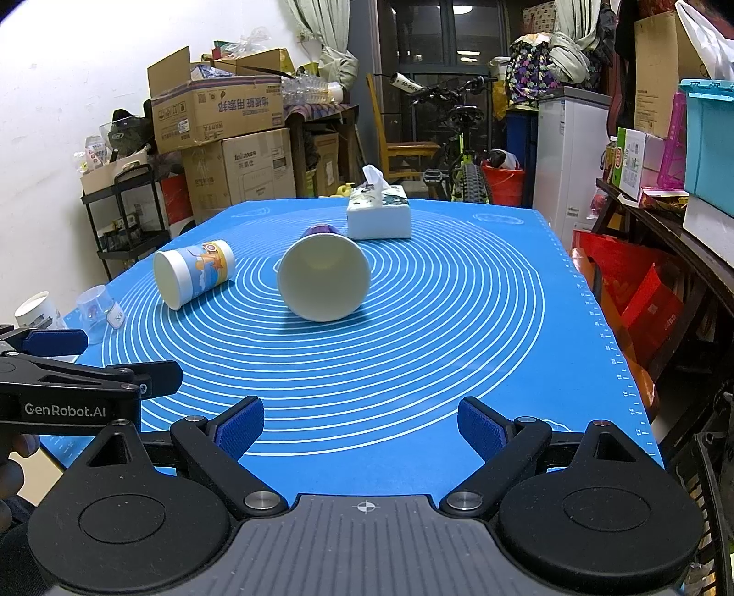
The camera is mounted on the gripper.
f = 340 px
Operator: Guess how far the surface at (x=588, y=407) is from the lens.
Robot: 20.0 centimetres
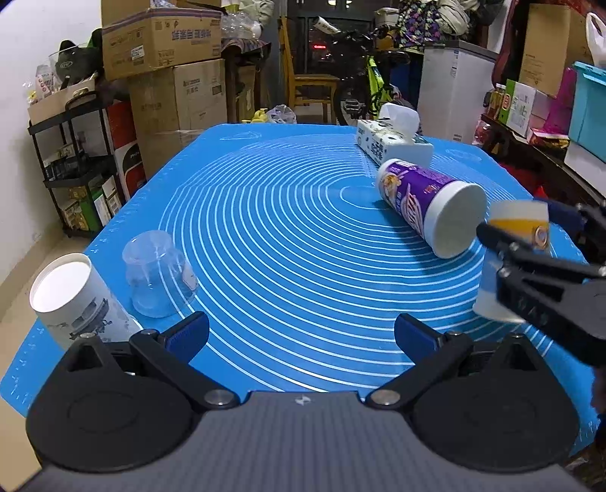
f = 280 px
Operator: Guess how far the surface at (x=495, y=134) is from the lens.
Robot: 100.6 centimetres
